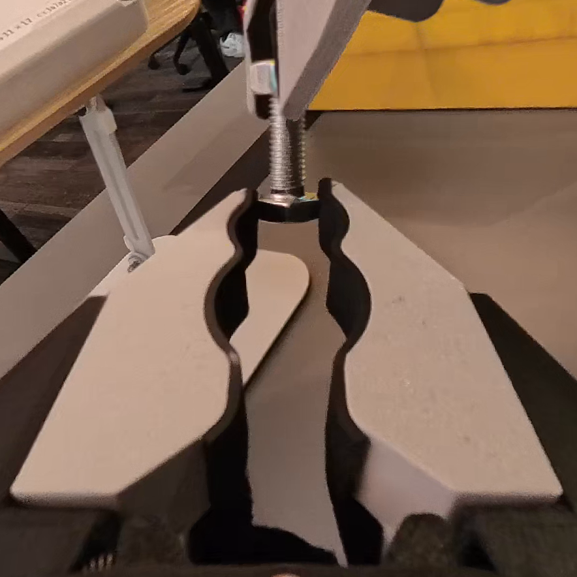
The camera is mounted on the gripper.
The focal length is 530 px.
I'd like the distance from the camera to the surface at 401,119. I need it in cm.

40.4 cm

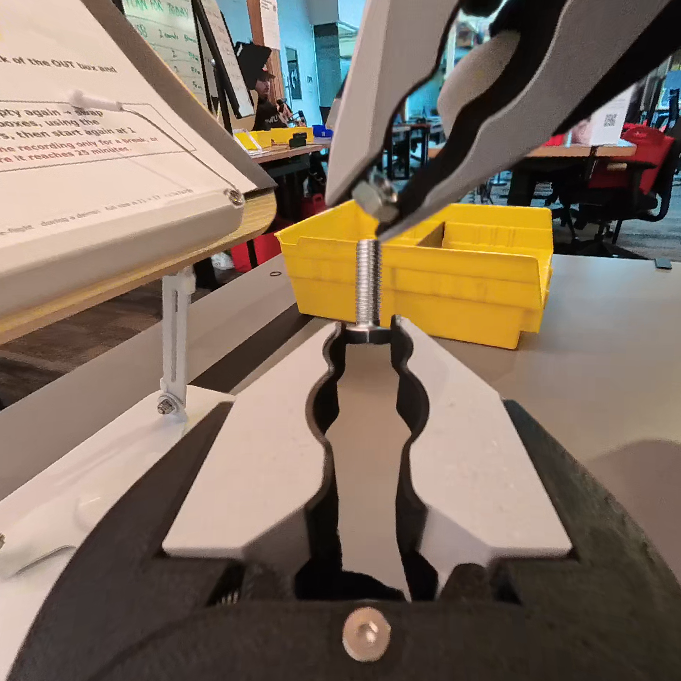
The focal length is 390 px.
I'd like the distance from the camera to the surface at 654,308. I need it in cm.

45.0 cm

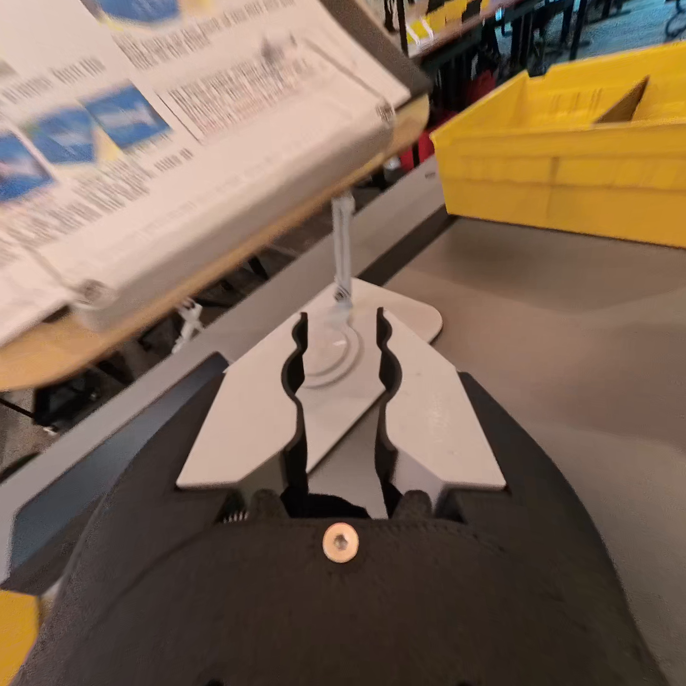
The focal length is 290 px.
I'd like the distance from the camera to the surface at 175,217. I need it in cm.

15.1 cm

